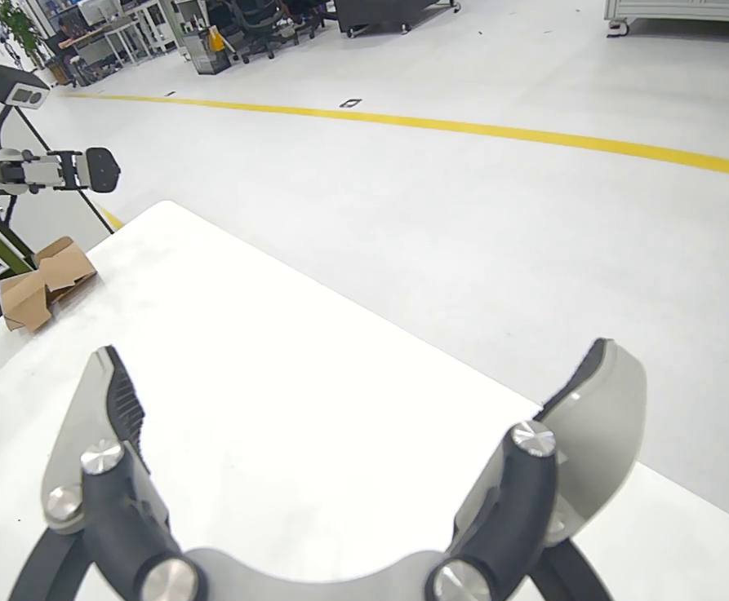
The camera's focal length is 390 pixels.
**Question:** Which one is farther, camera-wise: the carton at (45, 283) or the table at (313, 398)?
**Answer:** carton

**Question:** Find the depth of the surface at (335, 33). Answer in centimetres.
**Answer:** 340.8

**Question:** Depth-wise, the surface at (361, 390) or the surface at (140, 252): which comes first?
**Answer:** surface at (361, 390)

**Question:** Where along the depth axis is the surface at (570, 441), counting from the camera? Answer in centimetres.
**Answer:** 8.2

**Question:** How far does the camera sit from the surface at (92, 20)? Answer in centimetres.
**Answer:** 336.1

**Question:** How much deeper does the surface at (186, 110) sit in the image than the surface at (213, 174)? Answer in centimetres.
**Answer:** 80.3

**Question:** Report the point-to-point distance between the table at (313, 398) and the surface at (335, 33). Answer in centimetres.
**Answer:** 390.9

